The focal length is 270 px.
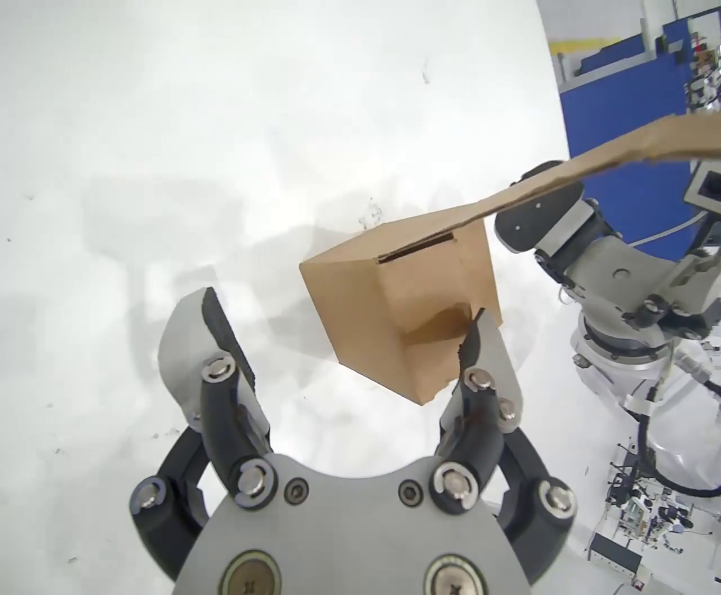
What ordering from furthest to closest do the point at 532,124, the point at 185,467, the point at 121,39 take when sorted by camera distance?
the point at 532,124, the point at 121,39, the point at 185,467

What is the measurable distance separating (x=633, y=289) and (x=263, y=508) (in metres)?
0.224

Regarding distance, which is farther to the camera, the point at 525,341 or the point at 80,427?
the point at 525,341

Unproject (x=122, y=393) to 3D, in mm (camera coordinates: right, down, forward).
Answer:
(-114, 44, 128)

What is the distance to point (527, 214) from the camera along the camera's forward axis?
0.182 m

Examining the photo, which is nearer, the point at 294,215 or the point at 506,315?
the point at 294,215

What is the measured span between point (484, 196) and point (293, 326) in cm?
24.4

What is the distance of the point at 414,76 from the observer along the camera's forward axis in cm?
21.3

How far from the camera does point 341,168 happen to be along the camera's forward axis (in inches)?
7.28

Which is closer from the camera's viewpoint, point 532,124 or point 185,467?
point 185,467

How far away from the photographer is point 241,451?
0.209 feet

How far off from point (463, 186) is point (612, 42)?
4263 millimetres

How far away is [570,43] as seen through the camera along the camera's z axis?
1.911 metres

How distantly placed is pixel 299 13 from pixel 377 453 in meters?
0.324

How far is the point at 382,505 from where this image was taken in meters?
0.054

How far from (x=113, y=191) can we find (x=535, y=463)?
0.196 metres

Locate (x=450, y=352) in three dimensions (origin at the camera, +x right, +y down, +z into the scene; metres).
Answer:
(0.049, 0.024, 0.133)

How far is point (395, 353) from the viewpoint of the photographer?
0.420 feet

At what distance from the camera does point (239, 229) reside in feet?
0.501

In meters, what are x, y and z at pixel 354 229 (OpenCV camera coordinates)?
(0.003, -0.055, 0.196)

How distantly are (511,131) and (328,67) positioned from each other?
0.239 metres

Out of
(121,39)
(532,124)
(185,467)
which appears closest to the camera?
(185,467)

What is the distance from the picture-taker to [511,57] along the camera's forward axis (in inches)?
11.28
